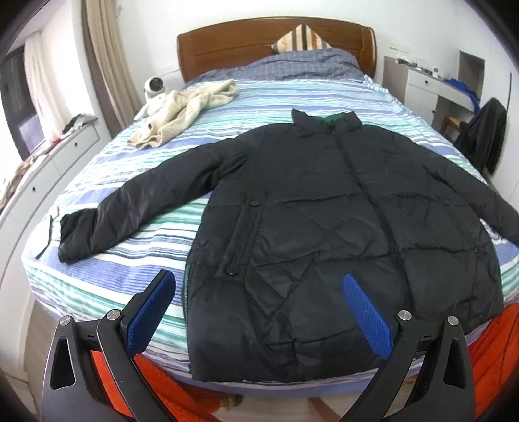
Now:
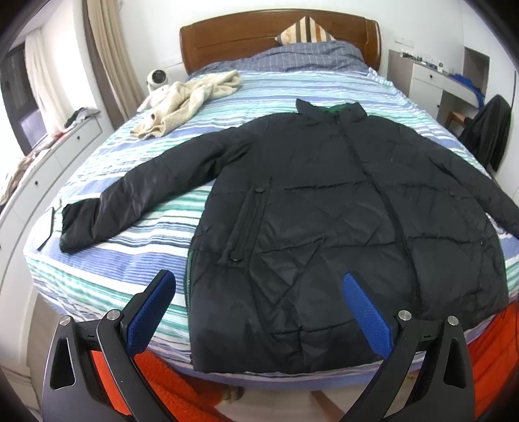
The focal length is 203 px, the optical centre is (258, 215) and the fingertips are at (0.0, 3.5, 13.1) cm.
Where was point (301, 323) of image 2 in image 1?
[295, 334]
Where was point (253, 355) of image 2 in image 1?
[250, 365]
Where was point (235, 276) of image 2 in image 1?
[231, 289]
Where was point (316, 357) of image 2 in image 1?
[310, 367]
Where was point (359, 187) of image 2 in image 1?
[354, 199]
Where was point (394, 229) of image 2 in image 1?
[387, 241]
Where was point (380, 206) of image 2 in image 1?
[373, 219]
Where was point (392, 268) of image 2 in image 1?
[385, 280]
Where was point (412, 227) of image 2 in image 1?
[405, 238]
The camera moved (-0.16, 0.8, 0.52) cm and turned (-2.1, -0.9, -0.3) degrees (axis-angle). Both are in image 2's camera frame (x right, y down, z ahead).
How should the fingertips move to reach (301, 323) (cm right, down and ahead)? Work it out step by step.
In image 1: (295, 334)
Lens distortion: too large to triangulate
Depth ≈ 15.4 cm
Right of the camera ≈ 3.7 cm
Down from the camera ≈ 9.2 cm
From the fingertips = (right, down, depth) − fingertips = (3.7, 9.2, 15.4) − (0.0, 3.5, 13.1) = (3.7, 5.7, 2.3) cm
Between the fingers? no
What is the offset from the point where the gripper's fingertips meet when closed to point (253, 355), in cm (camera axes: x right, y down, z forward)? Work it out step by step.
In image 1: (250, 365)
Lens distortion: too large to triangulate
Depth ≈ 14.2 cm
Right of the camera ≈ -0.4 cm
Down from the camera ≈ 11.9 cm
From the fingertips = (right, down, depth) − fingertips = (-0.4, 11.9, 14.2) − (0.0, 3.5, 13.1) = (-0.4, 8.4, 1.1) cm
Between the fingers? no
